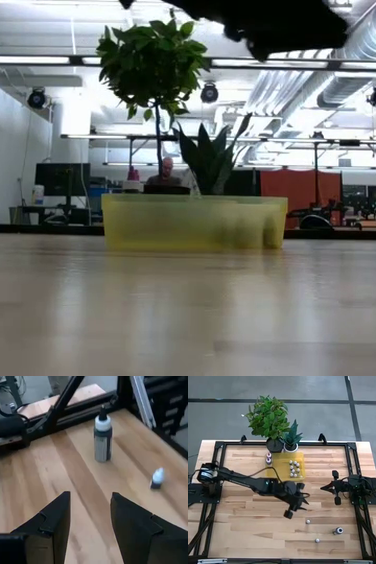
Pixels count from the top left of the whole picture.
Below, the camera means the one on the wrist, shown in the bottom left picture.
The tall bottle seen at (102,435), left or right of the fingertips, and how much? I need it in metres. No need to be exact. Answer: right by 0.03 metres
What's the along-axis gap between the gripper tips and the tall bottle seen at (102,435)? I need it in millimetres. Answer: 217 millimetres
